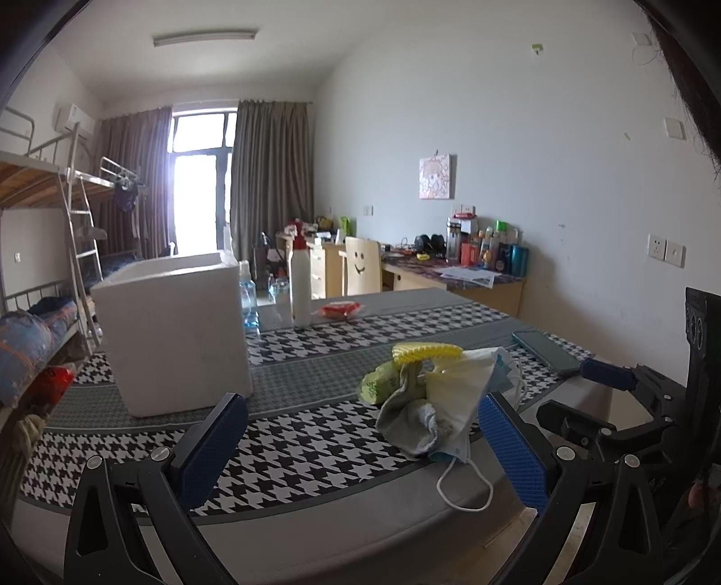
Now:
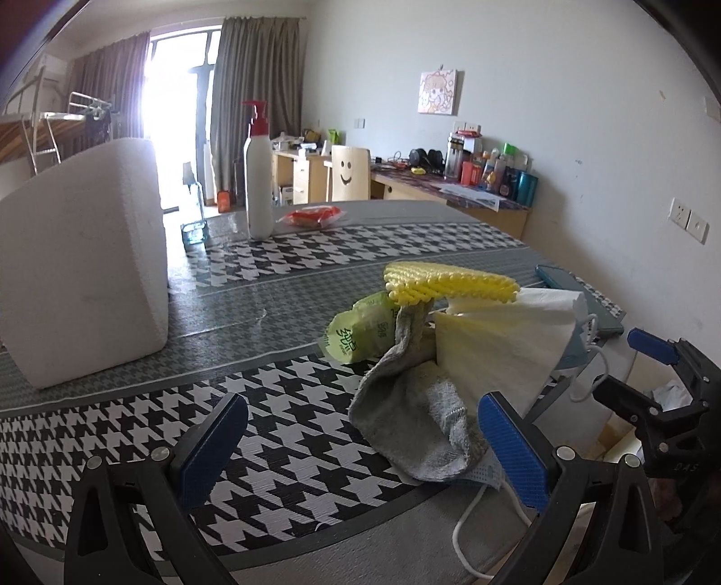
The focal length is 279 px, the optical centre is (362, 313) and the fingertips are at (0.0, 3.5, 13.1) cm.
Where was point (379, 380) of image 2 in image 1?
[392, 409]
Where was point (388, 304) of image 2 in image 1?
[395, 367]
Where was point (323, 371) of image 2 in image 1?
[359, 408]
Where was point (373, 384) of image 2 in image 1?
[388, 411]
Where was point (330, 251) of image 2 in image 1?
[355, 337]
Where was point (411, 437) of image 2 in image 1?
[411, 436]
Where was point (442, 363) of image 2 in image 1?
[428, 398]
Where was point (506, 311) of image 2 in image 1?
[462, 364]
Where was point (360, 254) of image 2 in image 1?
[377, 339]
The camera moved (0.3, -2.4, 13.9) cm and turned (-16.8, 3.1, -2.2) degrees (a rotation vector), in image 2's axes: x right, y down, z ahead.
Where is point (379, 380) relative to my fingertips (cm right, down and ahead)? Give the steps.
Match in image 1: (392, 409)
Lens distortion: too large to triangulate
Depth by eye ≈ 16.3 cm
Right of the camera = (x - centre x) * depth / focal length = (379 - 362) * 16.3 / 279 = 1.0 cm
Down from the camera = (y - centre y) * depth / focal length = (380 - 313) * 16.3 / 279 = 3.9 cm
From the fingertips = (right, down, depth) - fingertips = (1.0, 3.9, 16.3) - (0.0, 3.5, 13.1) = (1.0, 0.4, 3.2) cm
Between the fingers? no
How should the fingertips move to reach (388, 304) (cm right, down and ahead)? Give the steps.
Match in image 1: (395, 367)
Lens distortion: too large to triangulate
Depth by eye ≈ 18.2 cm
Right of the camera = (x - centre x) * depth / focal length = (388 - 362) * 18.2 / 279 = 1.7 cm
Down from the camera = (y - centre y) * depth / focal length = (304 - 313) * 18.2 / 279 = -0.6 cm
From the fingertips = (right, down, depth) - fingertips = (1.7, -0.6, 18.2) - (0.0, 3.5, 13.1) = (1.7, -4.1, 5.1) cm
Between the fingers? no
